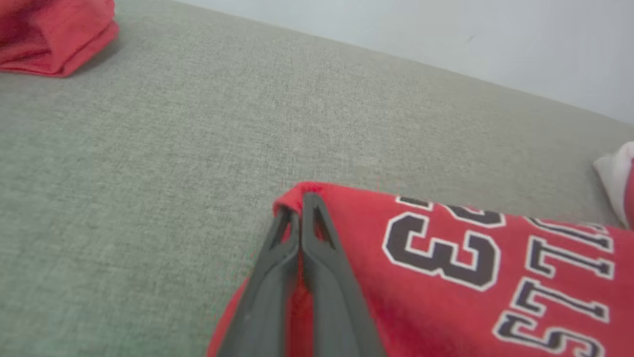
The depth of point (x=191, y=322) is 9 centimeters.
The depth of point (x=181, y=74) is 17 centimeters.
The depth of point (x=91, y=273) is 9 centimeters.
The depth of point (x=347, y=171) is 15 centimeters.
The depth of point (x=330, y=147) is 16 centimeters.
